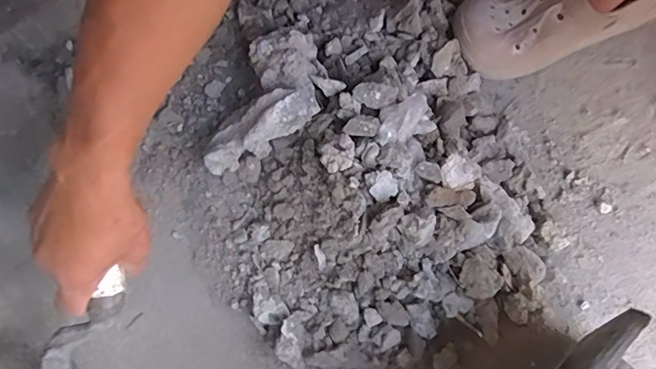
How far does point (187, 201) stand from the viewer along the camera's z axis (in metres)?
0.536

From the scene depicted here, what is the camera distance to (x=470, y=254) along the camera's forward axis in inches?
18.92

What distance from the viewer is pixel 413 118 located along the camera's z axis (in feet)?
1.566

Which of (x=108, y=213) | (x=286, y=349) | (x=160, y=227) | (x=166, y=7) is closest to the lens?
(x=166, y=7)

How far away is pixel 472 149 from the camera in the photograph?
20.85 inches

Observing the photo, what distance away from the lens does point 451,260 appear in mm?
480

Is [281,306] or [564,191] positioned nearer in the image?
[281,306]

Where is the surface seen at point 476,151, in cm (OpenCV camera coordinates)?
(16.3, -3.6, 52.5)

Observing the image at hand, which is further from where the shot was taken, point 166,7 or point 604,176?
point 604,176

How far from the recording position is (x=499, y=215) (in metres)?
0.479

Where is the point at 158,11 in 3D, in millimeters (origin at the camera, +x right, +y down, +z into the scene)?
(-108, -110, 307)

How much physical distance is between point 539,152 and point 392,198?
0.218 metres

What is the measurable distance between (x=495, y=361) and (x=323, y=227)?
224 mm

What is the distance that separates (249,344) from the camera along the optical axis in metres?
0.499

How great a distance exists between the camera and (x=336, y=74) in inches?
21.82

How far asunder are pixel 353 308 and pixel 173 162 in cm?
25.8

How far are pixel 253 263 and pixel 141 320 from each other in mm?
134

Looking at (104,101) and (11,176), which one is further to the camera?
(11,176)

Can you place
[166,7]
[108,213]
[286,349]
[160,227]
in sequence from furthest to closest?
[160,227], [286,349], [108,213], [166,7]

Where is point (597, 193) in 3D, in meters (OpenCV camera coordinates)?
(0.308, 0.010, 0.548)

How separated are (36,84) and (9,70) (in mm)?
38

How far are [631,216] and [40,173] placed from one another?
67.6 centimetres

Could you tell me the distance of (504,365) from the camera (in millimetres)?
495
